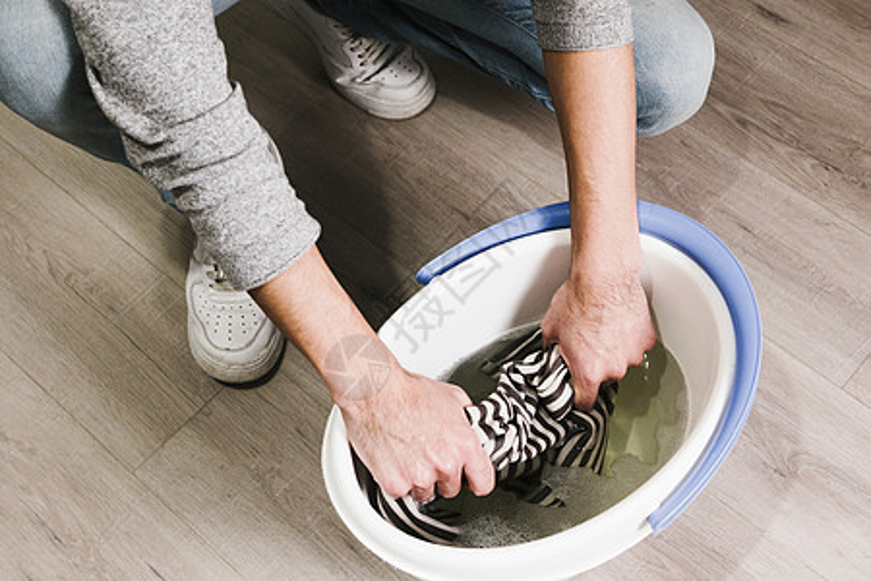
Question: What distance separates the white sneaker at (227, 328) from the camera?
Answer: Approx. 126.6 centimeters.

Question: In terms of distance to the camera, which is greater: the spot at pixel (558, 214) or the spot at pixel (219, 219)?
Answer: The spot at pixel (558, 214).

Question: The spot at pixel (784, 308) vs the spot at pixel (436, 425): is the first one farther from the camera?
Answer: Yes.

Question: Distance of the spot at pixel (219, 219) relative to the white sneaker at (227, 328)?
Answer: Approx. 35.2 centimeters.

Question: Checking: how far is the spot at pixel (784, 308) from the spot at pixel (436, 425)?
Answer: Approx. 43.3 centimeters.

